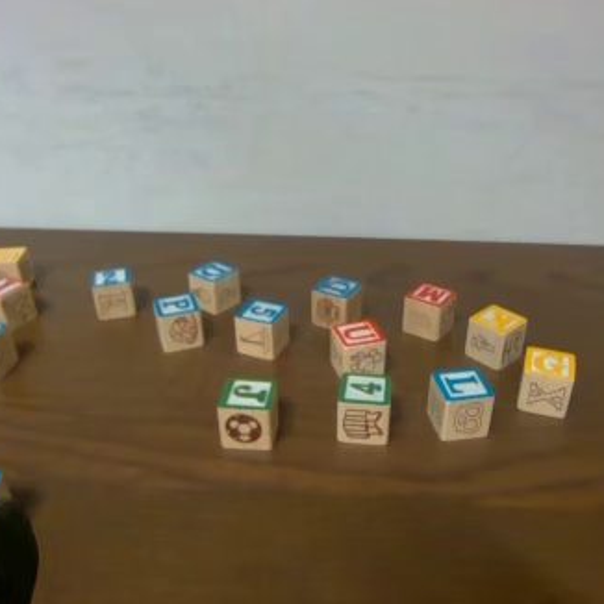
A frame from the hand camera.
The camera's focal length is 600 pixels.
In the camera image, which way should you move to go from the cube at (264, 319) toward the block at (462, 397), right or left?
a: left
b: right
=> b
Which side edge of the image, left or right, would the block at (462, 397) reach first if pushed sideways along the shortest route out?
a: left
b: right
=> b
